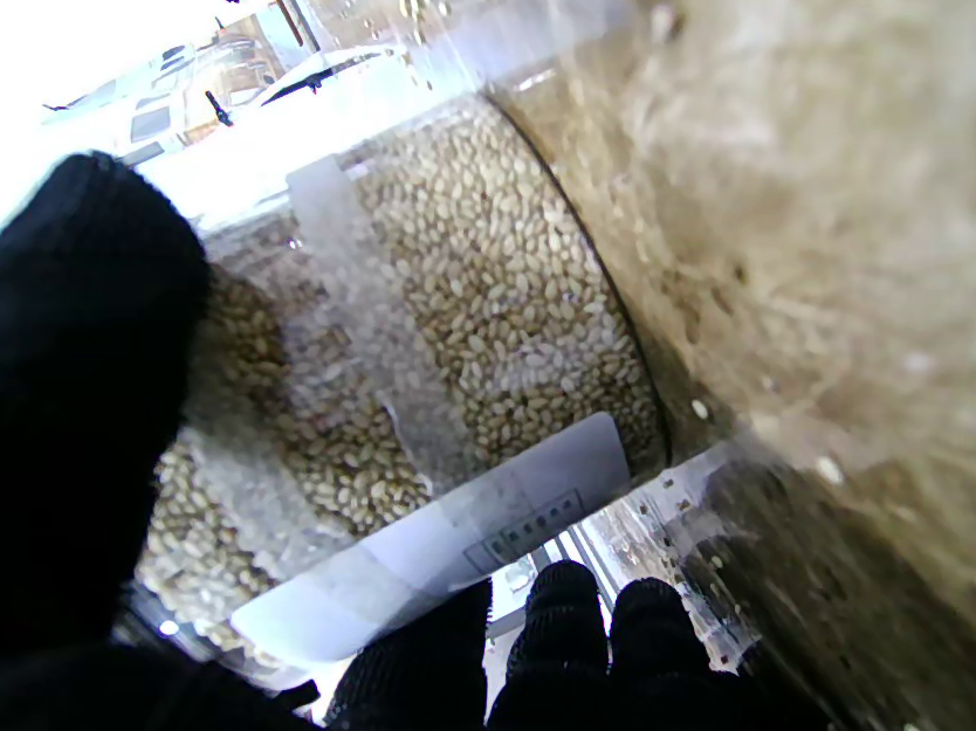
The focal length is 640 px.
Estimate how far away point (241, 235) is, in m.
0.084
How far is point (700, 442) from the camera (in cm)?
8.7
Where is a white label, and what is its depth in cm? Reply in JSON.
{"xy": [385, 580], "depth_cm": 8.8}
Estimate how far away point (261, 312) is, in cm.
8.0
